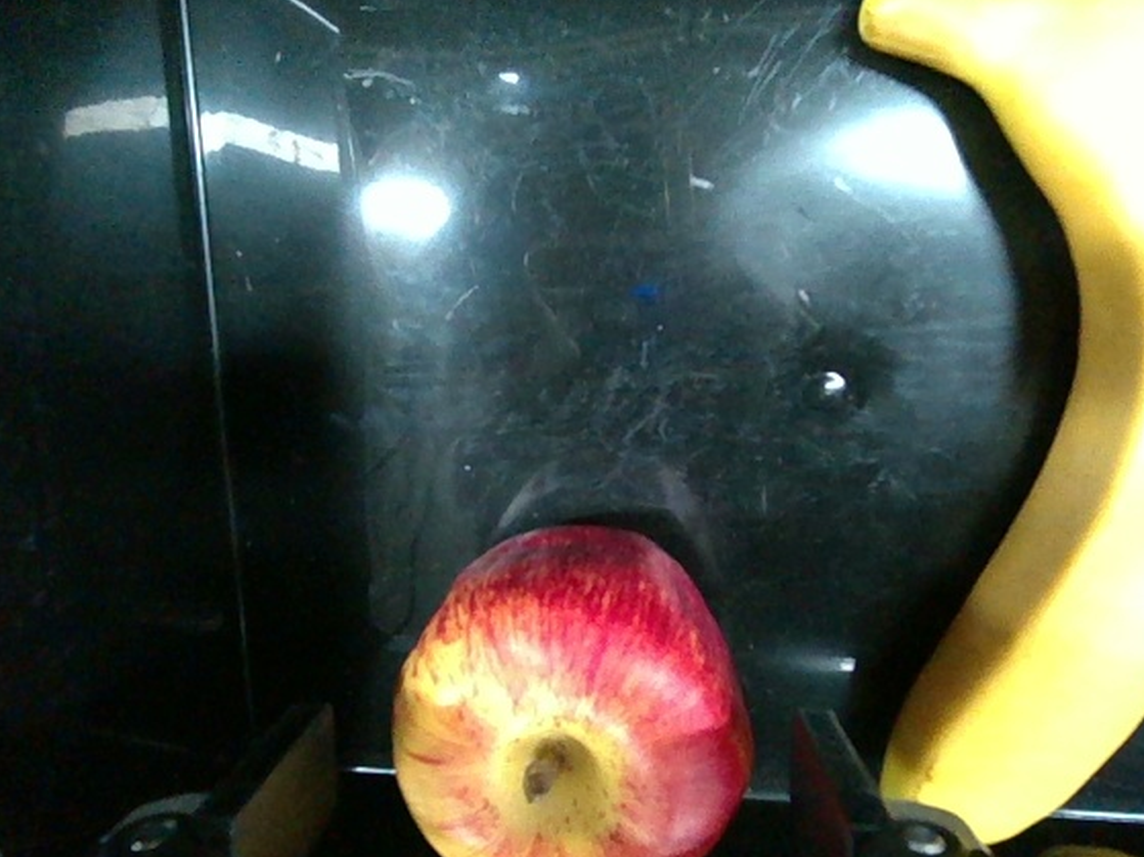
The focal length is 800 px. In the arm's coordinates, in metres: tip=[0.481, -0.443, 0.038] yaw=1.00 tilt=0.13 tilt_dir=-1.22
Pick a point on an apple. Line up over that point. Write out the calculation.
Apple: at (572, 729)
Going straight down, the gripper lands at: (562, 752)
Gap right in the image ≈ 0.006 m
Gap up in the image ≈ 0.019 m
Image right, in the arm's axes = (cos(yaw), sin(yaw)) = (cos(1.00), sin(1.00)) = (0.540, 0.841)
Image up, in the arm's axes = (-sin(yaw), cos(yaw)) = (-0.841, 0.540)
Move = gap right × image right + gap up × image up = 0.006 × (0.540, 0.841) + 0.019 × (-0.841, 0.540) = (-0.013, 0.015) m
New position = tip + move = (0.481, -0.443) + (-0.013, 0.015) = (0.468, -0.428) m
Length of the move = √((-0.013)² + 0.015²) = 0.01985 m
Lined up already (within 0.02 m)? 0.01985 < 0.02, so yes
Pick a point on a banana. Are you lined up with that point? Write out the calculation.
Banana: at (1118, 84)
Going straight down, the gripper lands at: (562, 752)
Gap right in the image ≈ 0.101 m
Gap up in the image ≈ 0.128 m
Image right, in the arm's axes = (cos(yaw), sin(yaw)) = (cos(1.00), sin(1.00)) = (0.540, 0.841)
Image up, in the arm's axes = (-sin(yaw), cos(yaw)) = (-0.841, 0.540)
Move = gap right × image right + gap up × image up = 0.101 × (0.540, 0.841) + 0.128 × (-0.841, 0.540) = (-0.053, 0.154) m
New position = tip + move = (0.481, -0.443) + (-0.053, 0.154) = (0.428, -0.289) m
Length of the move = √((-0.053)² + 0.154²) = 0.163 m
Lined up (within 0.02 m)? 0.163 ≥ 0.02, so no
